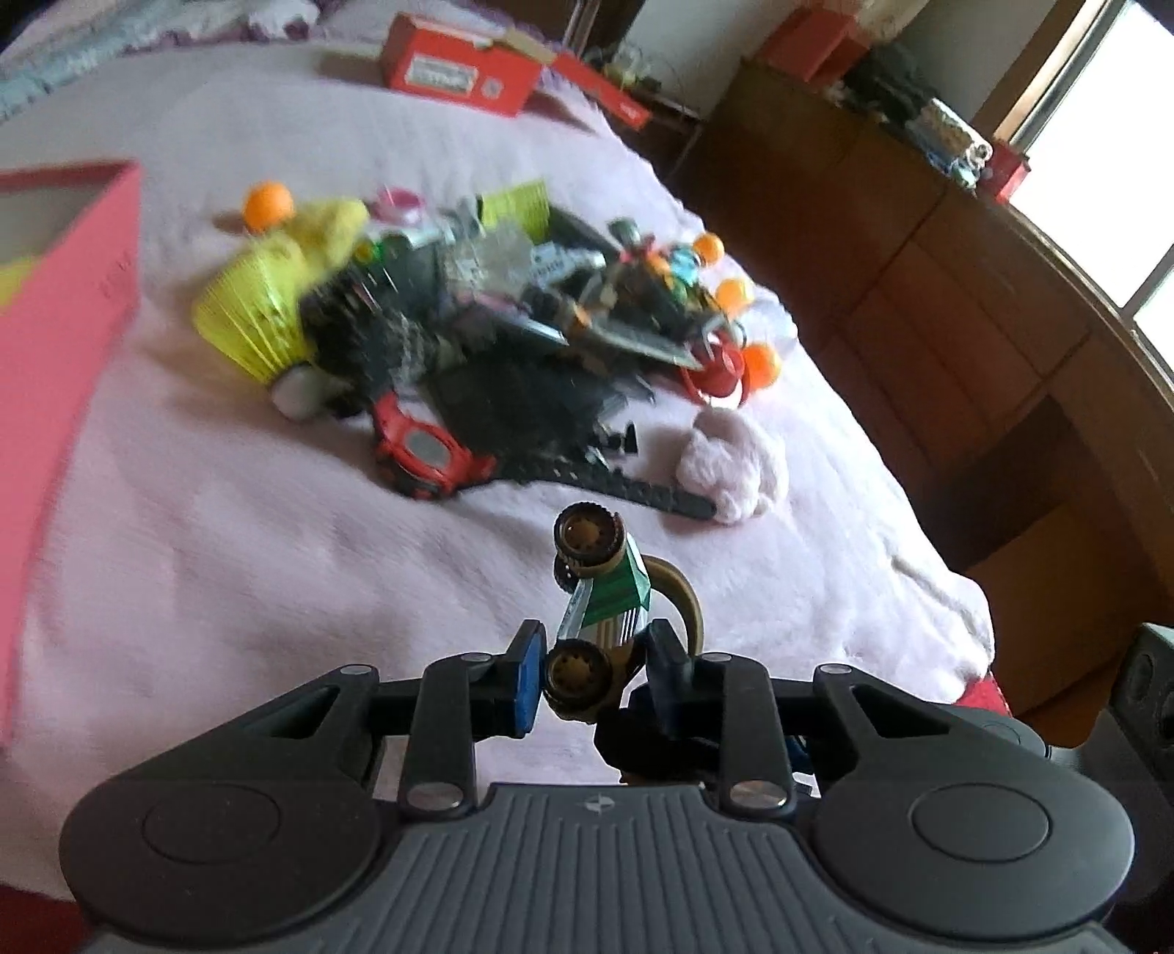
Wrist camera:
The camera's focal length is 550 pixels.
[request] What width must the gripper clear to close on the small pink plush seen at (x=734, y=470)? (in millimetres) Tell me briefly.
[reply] It's about 70 millimeters across.
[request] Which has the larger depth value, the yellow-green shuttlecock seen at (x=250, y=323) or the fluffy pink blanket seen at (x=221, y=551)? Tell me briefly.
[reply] the yellow-green shuttlecock
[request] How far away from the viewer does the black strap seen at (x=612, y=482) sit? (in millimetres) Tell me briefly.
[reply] The black strap seen at (x=612, y=482) sits about 290 millimeters away.
